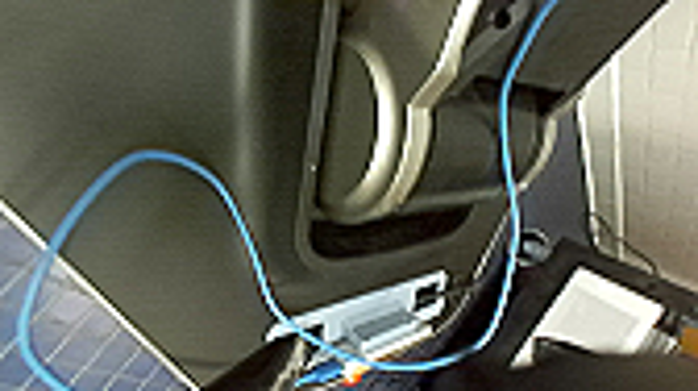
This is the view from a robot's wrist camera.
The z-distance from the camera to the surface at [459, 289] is 424 millimeters.
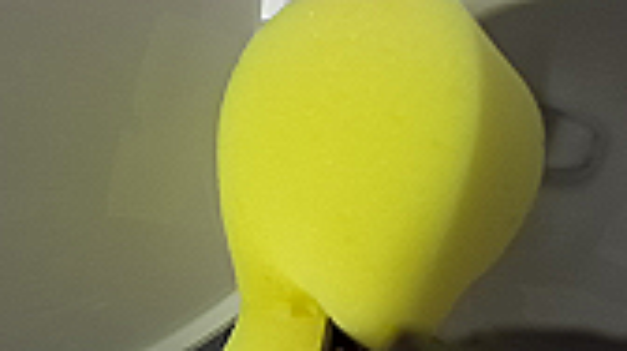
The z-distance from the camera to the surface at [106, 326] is 231 millimeters.
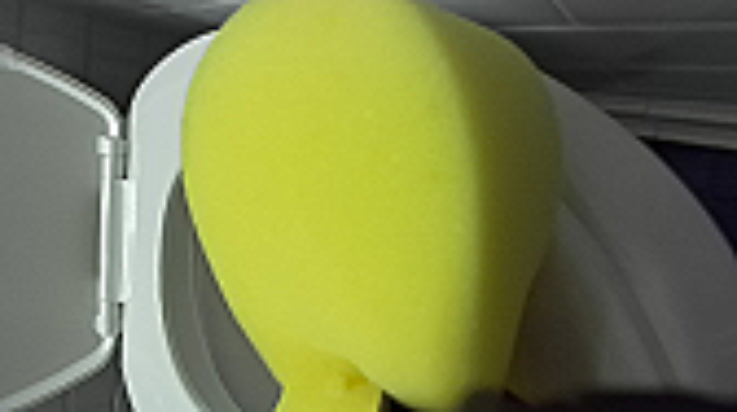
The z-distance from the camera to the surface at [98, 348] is 402 millimeters.
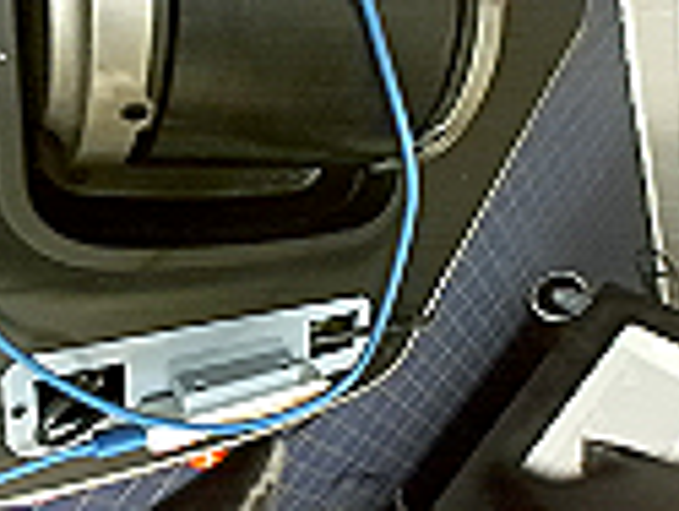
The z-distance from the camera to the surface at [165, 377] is 259 millimeters.
